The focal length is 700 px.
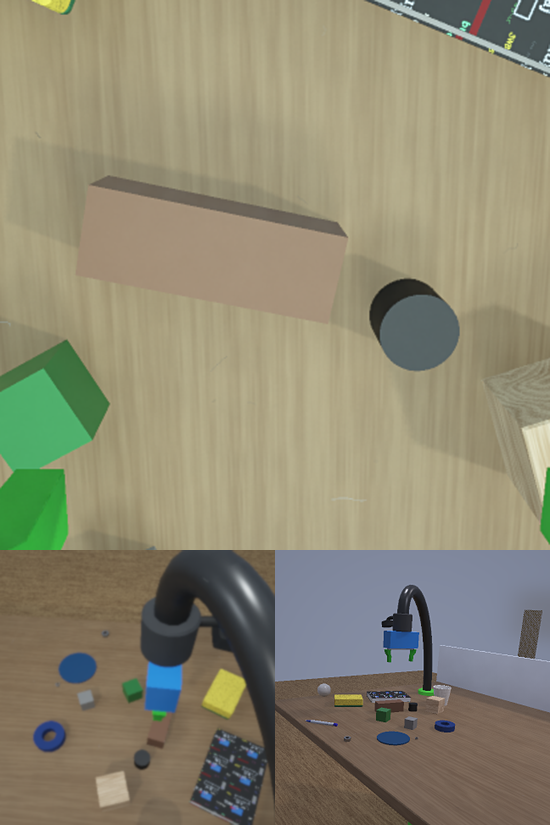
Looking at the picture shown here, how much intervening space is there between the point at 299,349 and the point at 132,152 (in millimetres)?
125

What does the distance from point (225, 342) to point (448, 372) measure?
113mm

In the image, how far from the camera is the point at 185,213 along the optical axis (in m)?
0.288

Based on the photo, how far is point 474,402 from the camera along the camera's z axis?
356 mm

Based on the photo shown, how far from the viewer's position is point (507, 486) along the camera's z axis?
0.368 metres

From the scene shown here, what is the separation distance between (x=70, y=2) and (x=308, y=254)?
148 millimetres

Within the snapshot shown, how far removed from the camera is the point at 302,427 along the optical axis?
356 mm

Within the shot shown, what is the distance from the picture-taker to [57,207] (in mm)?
327

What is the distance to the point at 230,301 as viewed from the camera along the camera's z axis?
11.72 inches

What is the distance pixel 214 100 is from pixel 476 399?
19.7 cm

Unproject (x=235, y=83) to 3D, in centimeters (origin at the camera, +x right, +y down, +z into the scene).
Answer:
(-1.8, -8.7, 31.6)

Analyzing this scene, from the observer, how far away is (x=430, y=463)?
36.3 centimetres

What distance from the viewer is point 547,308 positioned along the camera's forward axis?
34.5 cm

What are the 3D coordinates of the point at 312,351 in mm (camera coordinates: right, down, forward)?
(19, 38, 347)

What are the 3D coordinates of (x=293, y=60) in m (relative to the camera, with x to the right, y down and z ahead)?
(0.008, -0.096, 0.314)

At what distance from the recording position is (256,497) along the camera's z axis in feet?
1.198
